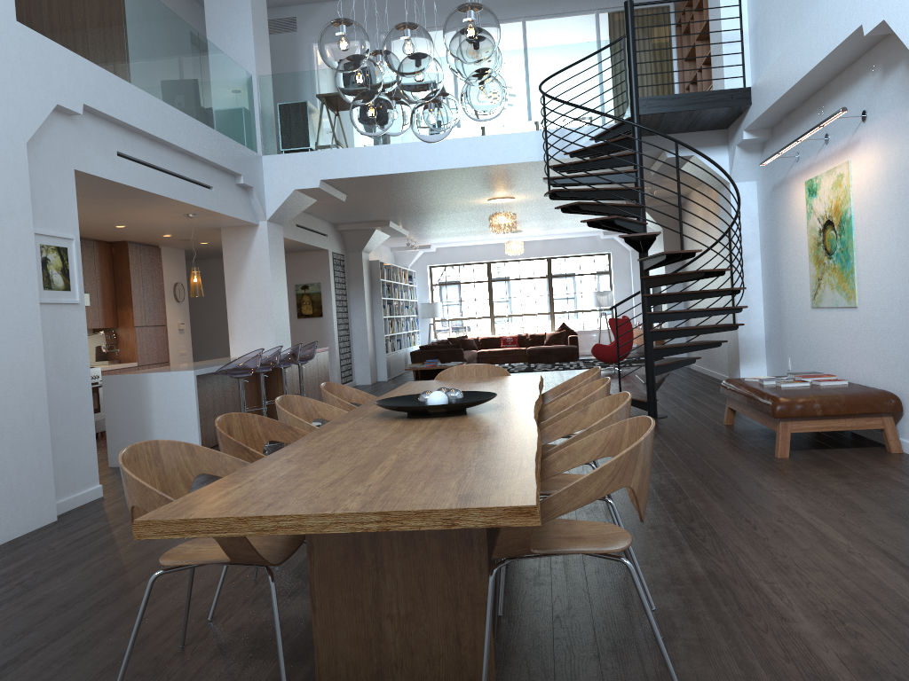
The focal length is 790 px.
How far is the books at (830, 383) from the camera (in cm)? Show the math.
Edges: (811, 383), (848, 382)
Actual size ≈ 29.6 cm
Size in the image = √((848 - 811)² + (383 - 382)²) = 37 px
Depth = focal length × actual size / size in the image = 790 × 29.6 / 37 = 632.0 cm
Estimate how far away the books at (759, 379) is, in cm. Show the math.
Edges: (743, 379), (776, 378)
Actual size ≈ 29.5 cm
Size in the image = √((776 - 743)² + (379 - 378)²) = 33 px
Depth = focal length × actual size / size in the image = 790 × 29.5 / 33 = 706.2 cm
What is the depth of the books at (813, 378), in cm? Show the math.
Edges: (794, 379), (836, 377)
Actual size ≈ 35.5 cm
Size in the image = √((836 - 794)² + (379 - 377)²) = 42 px
Depth = focal length × actual size / size in the image = 790 × 35.5 / 42 = 667.7 cm
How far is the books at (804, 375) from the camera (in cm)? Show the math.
Edges: (788, 373), (825, 373)
Actual size ≈ 32.8 cm
Size in the image = 825 - 788 = 37 px
Depth = focal length × actual size / size in the image = 790 × 32.8 / 37 = 700.3 cm
